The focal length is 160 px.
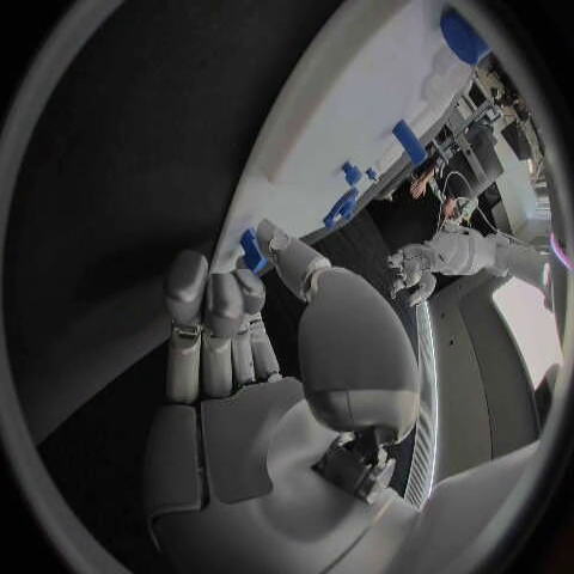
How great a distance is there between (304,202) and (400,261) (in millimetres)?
321

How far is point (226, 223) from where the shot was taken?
4.02 inches

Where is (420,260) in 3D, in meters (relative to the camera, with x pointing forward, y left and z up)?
(0.307, -0.335, 0.053)

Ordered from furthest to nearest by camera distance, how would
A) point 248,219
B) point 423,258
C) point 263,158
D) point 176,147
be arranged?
1. point 423,258
2. point 248,219
3. point 263,158
4. point 176,147

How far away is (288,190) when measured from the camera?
11.7 centimetres

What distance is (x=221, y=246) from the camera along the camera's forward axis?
119mm

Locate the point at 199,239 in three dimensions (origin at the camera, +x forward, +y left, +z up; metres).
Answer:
(0.101, 0.058, 0.026)

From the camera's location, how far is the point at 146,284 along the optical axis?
0.088 metres

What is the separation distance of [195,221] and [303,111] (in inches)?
2.93

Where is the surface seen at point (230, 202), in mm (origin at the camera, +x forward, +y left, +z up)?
(95, 34, 43)

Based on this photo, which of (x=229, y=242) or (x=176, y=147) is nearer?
(x=176, y=147)

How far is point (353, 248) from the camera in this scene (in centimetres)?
142.7

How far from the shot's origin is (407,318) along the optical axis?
1.801 m

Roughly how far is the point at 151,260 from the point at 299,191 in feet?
0.396

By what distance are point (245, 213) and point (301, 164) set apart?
0.155 feet

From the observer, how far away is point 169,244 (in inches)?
3.22

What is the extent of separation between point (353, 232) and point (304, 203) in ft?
5.335

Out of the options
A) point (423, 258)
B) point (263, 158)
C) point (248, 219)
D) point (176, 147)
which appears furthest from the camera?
point (423, 258)

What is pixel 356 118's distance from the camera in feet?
0.216

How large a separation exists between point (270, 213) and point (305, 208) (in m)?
0.064

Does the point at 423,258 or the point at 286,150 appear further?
the point at 423,258

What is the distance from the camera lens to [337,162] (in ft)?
0.329
